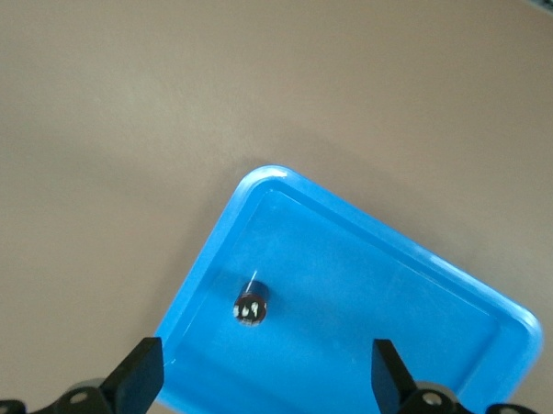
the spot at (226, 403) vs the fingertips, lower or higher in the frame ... Lower
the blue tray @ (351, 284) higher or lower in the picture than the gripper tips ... Higher
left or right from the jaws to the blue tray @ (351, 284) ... Right
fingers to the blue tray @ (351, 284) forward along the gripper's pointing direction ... 7.9 in
